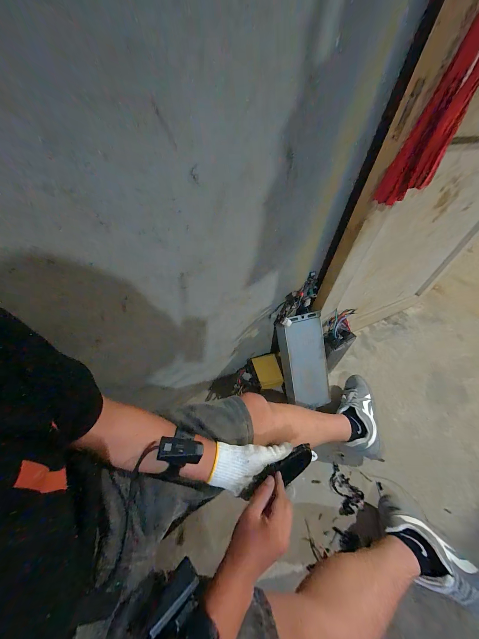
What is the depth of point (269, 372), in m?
0.828
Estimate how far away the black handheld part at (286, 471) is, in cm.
43.3
